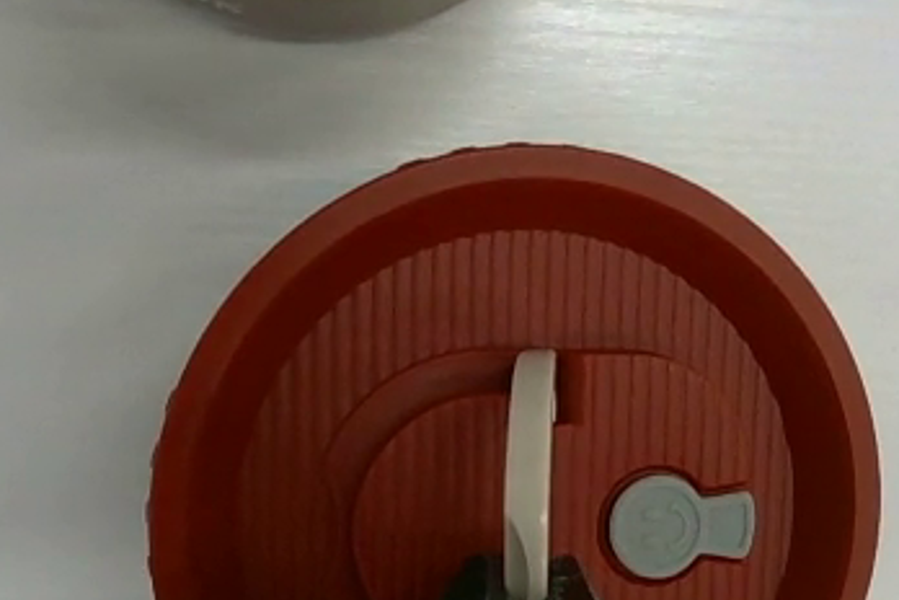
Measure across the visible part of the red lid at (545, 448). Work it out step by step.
Real span ≈ 10.7 cm
Edge pixels: (162, 441), (875, 455)
Span in the image = √((875 - 162)² + (455 - 441)²) = 713 px
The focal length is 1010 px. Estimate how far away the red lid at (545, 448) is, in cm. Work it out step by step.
Distance from the camera = focal length · real span / span in the image = 1010 · 10.7 / 713 = 15.2 cm
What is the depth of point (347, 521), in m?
0.150
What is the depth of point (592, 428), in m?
0.154
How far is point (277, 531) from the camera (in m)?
0.151
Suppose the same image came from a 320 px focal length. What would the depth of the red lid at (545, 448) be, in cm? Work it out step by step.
Distance from the camera = focal length · real span / span in the image = 320 · 10.7 / 713 = 4.8 cm
